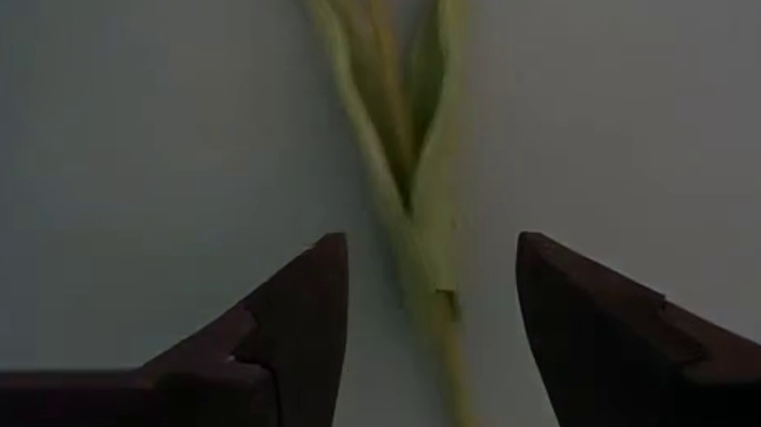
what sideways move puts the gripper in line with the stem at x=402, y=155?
left by 0.5 centimetres

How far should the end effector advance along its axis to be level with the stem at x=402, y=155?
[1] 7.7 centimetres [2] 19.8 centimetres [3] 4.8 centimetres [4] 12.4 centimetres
[3]

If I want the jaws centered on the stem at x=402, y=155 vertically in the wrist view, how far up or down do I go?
up by 0.5 centimetres

